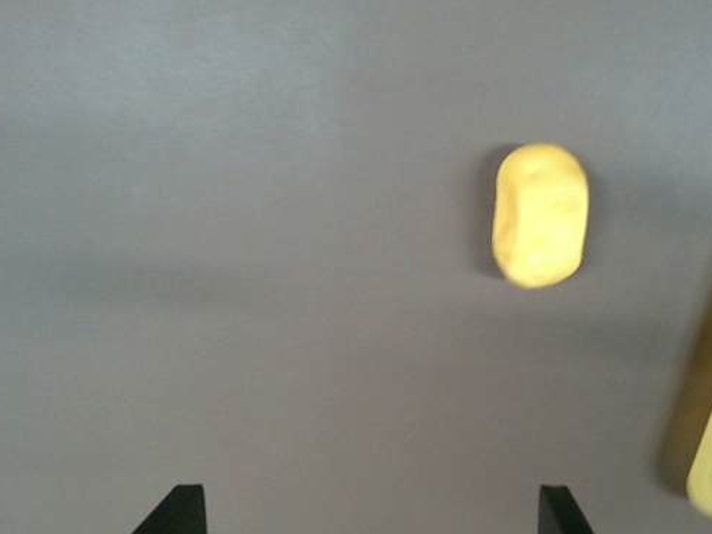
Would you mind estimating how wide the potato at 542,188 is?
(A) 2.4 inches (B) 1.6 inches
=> A
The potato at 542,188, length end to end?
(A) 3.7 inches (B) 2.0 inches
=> A
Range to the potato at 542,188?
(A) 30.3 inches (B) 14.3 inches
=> B
